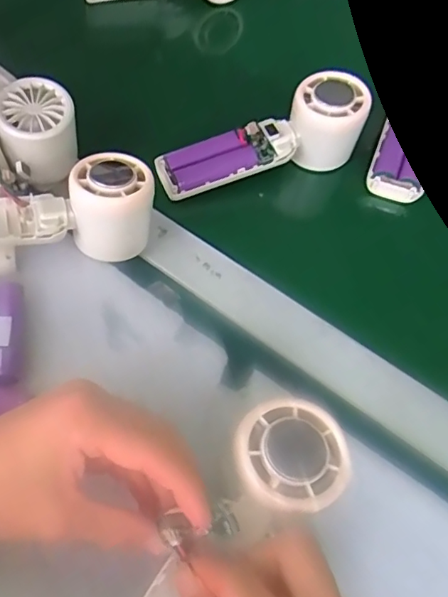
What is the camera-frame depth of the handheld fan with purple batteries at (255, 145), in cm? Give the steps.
Edges: (171, 200), (371, 93)
Real size parallel to the image plane ≈ 17.8 cm
Size in pixels = √((371 - 171)² + (200 - 93)²) = 227 px
Focal length ≈ 530 px
Depth = focal length · real size / size in pixels = 530 · 17.8 / 227 = 41.6 cm
